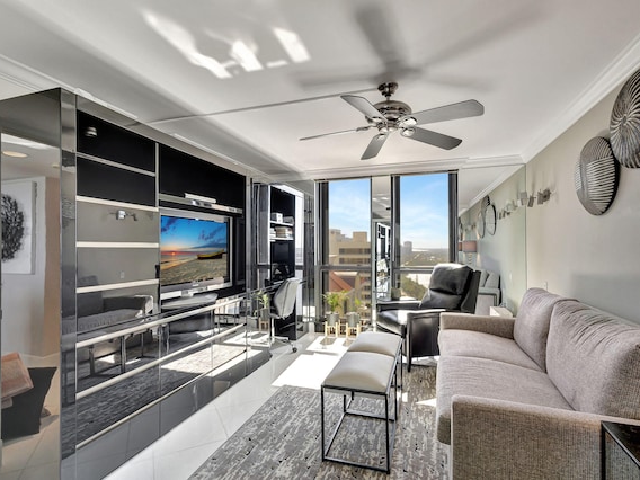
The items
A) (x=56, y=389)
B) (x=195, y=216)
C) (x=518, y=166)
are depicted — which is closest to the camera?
(x=56, y=389)

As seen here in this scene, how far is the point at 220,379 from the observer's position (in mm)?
3257

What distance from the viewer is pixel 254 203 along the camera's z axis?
4.14 m

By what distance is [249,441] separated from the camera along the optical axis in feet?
7.65

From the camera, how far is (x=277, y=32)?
1.86 m

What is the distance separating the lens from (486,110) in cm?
300

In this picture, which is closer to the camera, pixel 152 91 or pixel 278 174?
pixel 152 91

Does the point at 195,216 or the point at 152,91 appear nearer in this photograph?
the point at 152,91

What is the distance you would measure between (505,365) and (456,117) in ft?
5.29

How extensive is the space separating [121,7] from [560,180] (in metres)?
3.49

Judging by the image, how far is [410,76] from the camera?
92.1 inches

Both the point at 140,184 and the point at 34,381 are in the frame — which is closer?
the point at 34,381

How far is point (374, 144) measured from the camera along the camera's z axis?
9.60ft

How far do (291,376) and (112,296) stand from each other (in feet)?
6.06

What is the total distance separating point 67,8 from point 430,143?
2422mm

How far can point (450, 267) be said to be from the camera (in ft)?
14.1

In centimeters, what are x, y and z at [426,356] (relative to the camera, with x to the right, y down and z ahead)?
(110, 121, 375)

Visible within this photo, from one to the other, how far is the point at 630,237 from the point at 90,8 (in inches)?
123

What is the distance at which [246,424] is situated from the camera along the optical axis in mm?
2552

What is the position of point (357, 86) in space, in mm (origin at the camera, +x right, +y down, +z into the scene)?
(259, -1061, 2481)

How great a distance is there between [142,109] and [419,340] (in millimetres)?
3308

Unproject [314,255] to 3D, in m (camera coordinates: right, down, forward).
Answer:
(-0.08, 0.22, 5.25)

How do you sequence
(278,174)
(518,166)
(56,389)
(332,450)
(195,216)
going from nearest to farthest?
1. (56,389)
2. (332,450)
3. (195,216)
4. (518,166)
5. (278,174)
